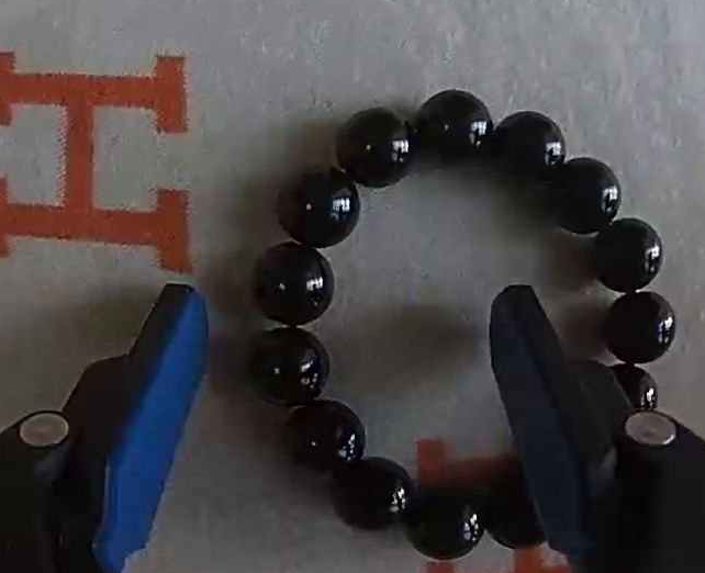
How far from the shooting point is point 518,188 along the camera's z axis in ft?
0.446

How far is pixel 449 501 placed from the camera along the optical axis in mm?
127

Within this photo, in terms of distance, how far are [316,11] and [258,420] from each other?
3.34 inches

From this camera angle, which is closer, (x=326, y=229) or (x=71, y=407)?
(x=71, y=407)

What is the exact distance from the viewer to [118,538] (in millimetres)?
76

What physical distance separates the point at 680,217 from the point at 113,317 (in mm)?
123

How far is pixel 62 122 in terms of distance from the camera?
128 millimetres

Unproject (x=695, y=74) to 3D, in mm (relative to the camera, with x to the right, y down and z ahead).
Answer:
(82, -46, 140)

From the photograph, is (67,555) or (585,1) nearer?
(67,555)

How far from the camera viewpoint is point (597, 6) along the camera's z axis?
0.137 metres

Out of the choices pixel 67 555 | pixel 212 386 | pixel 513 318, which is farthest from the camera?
pixel 212 386

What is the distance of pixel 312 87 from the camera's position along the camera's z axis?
13.2 cm

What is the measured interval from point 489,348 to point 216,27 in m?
0.087

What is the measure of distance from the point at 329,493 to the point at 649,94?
0.360 ft

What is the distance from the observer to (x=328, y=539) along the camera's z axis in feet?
0.440

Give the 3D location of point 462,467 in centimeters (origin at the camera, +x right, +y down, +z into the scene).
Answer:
(2.2, 3.8, 13.6)

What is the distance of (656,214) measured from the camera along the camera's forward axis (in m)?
0.139

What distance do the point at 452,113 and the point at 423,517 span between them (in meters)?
0.078

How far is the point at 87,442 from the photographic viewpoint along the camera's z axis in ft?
0.269

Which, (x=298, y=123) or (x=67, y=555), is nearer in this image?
(x=67, y=555)

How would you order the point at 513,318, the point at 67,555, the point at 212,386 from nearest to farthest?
1. the point at 67,555
2. the point at 513,318
3. the point at 212,386

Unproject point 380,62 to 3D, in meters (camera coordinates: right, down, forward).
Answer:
(0.006, -0.046, 0.133)

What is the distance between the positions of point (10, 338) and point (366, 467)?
0.075 metres
